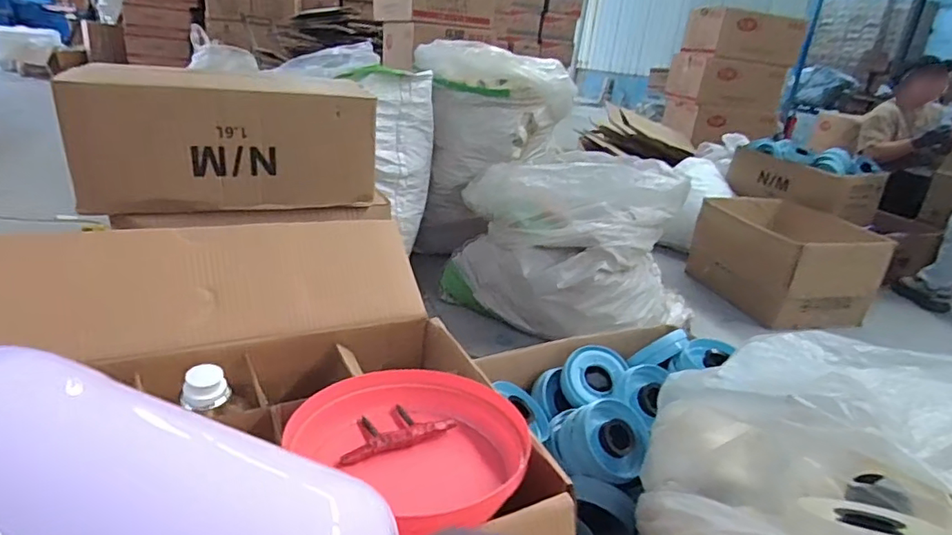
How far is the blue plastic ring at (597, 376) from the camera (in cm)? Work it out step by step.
Endpoints: (561, 368), (627, 368)
True size ≈ 12.5 cm
Size in the image = 627 - 561 = 66 px
Focal length ≈ 540 px
Distance from the camera = focal length * true size / size in the image = 540 * 12.5 / 66 = 102.3 cm
